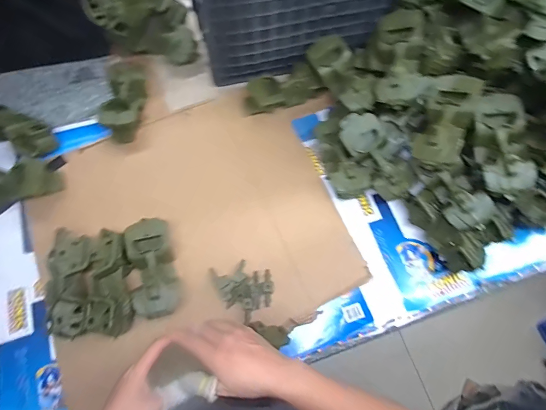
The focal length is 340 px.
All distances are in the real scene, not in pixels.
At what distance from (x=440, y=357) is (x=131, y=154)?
59.10 inches

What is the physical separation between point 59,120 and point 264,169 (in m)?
0.497

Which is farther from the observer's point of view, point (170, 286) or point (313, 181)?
point (313, 181)

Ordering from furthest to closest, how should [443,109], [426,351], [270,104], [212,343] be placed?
1. [426,351]
2. [270,104]
3. [443,109]
4. [212,343]

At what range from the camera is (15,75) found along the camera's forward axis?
0.835 meters

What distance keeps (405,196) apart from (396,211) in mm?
47

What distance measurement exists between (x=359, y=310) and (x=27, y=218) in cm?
69.9

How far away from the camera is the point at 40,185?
702mm

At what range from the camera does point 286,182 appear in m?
0.746

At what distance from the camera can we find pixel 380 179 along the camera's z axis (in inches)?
26.37

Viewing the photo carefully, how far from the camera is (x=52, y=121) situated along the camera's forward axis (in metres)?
0.789

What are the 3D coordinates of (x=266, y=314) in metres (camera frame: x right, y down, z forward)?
(-0.012, 0.203, 0.628)

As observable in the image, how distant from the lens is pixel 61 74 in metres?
0.843

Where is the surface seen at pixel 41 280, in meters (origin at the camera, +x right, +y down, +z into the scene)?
(-0.445, 0.146, 0.655)

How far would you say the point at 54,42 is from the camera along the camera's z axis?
33.65 inches

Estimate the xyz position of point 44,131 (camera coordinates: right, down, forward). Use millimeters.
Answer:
(-475, -152, 708)

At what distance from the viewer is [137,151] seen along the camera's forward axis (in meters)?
0.753

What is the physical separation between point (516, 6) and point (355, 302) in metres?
0.576

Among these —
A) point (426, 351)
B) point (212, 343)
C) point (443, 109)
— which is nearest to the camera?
point (212, 343)

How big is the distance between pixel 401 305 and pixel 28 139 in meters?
0.823

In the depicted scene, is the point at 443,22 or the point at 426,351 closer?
the point at 443,22

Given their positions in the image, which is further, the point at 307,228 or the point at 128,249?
the point at 307,228

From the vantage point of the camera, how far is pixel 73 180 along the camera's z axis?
0.726 m
